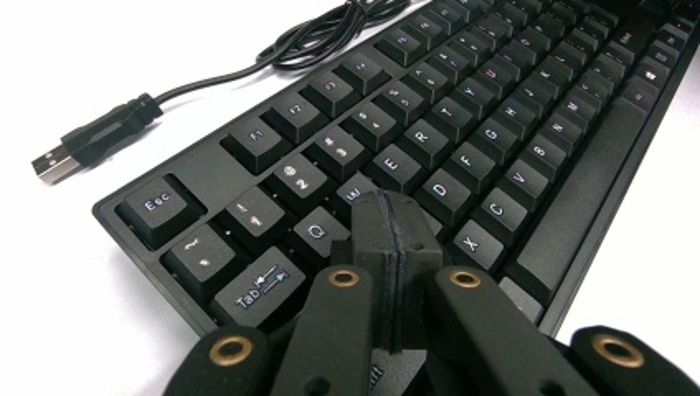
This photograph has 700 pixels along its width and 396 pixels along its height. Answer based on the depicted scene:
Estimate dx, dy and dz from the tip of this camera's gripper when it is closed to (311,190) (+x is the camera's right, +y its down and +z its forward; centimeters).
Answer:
(-2.2, -1.0, 0.3)

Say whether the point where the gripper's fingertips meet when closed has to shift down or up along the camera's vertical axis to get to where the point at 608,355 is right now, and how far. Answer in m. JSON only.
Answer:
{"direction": "down", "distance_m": 0.016}

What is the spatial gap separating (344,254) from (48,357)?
0.09m

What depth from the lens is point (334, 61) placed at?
155 millimetres

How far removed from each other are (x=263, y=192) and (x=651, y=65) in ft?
0.71

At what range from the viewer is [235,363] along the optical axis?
5.2 cm

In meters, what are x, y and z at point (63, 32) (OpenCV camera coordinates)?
(-0.135, -0.078, 0.167)

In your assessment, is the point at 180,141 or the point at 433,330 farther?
the point at 180,141

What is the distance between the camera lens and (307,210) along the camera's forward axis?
116 millimetres

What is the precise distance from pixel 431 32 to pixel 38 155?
0.563ft

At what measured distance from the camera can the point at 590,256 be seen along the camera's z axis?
127mm

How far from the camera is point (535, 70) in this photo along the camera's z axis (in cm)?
17.2

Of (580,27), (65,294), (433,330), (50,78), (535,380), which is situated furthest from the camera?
(580,27)

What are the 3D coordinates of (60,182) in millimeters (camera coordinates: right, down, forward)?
(-103, -6, 127)

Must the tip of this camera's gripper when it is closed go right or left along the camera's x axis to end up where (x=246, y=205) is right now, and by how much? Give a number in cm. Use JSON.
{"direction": "left", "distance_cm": 4.1}

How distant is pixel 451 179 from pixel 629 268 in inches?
3.30

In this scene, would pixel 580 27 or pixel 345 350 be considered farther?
pixel 580 27

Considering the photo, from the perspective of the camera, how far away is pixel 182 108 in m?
0.15

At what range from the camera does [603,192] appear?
0.457 feet

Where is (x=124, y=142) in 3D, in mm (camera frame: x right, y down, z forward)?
(-88, -22, 140)

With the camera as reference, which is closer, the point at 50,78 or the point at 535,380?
the point at 535,380

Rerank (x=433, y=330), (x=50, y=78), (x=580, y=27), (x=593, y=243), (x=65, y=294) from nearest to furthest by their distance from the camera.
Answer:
(x=433, y=330), (x=65, y=294), (x=593, y=243), (x=50, y=78), (x=580, y=27)

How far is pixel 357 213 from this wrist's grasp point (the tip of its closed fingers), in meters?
0.03

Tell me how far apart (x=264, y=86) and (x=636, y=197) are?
17.8 cm

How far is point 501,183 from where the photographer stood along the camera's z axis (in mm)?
136

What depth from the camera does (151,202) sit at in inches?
4.16

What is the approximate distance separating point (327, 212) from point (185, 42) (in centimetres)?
12.6
